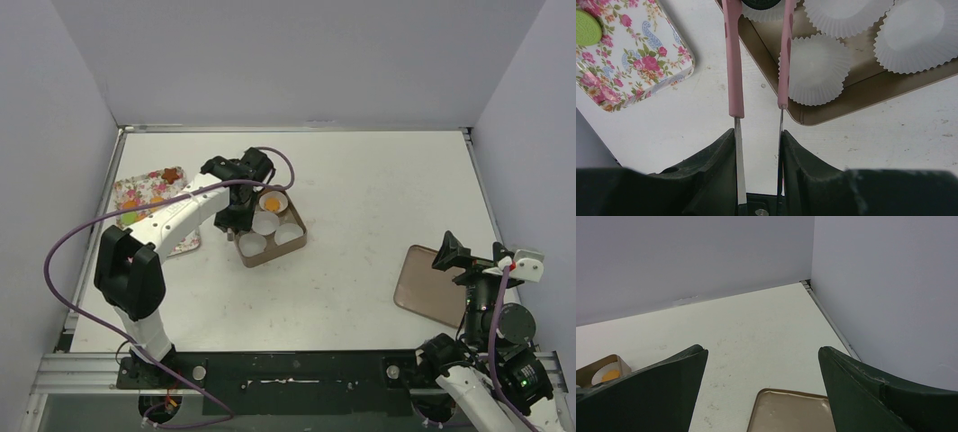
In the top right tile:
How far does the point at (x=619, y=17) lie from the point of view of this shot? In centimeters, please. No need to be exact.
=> 24 cm
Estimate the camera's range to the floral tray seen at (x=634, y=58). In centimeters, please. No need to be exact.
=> 27 cm
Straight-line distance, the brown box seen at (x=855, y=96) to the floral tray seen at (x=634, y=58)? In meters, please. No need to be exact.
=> 0.29 m
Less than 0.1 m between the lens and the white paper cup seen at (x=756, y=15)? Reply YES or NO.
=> NO
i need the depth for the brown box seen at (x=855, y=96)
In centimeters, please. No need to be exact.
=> 21 cm
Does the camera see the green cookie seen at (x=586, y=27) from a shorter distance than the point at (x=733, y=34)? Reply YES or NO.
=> NO
